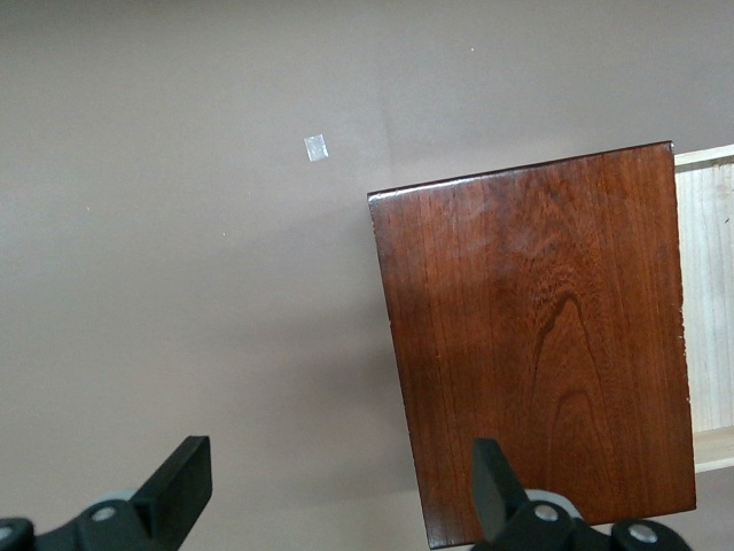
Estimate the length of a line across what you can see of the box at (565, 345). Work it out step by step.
Actual span ≈ 25.1 cm
Opposite edges: (400, 374), (681, 325)
Span in the image = √((681 - 400)² + (374 - 325)²) = 285 px
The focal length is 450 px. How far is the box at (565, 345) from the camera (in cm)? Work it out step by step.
Distance = focal length · actual span / span in the image = 450 · 25.1 / 285 = 39.6 cm
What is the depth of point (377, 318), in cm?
60.4
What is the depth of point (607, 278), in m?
0.382
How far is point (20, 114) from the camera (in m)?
0.566
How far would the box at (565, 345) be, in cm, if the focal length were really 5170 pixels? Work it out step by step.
Distance = focal length · actual span / span in the image = 5170 · 25.1 / 285 = 455.3 cm
